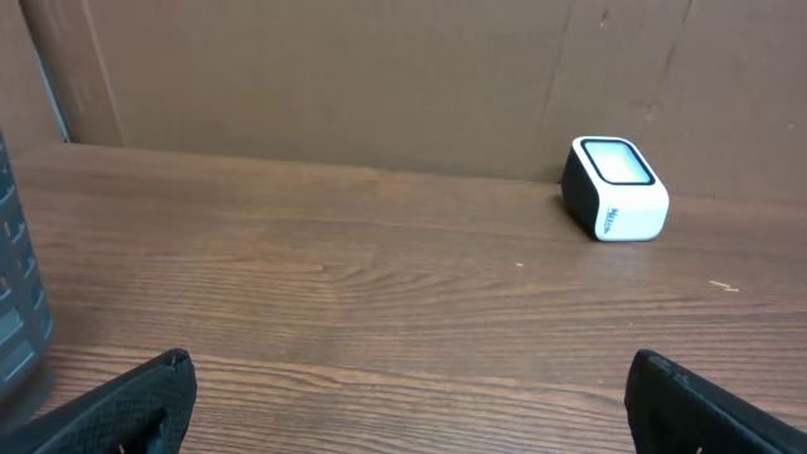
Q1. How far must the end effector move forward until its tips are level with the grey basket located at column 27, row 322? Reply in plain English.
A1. In the gripper's forward direction, the gap from the tips to the grey basket located at column 27, row 322 measures 0.112 m.

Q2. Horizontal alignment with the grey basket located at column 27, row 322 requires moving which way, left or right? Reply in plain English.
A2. The side of the gripper that the grey basket located at column 27, row 322 is on is the left.

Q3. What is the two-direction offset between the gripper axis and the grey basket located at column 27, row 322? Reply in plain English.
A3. The sideways and vertical offset from the gripper's axis to the grey basket located at column 27, row 322 is 0.214 m left and 0.077 m down.

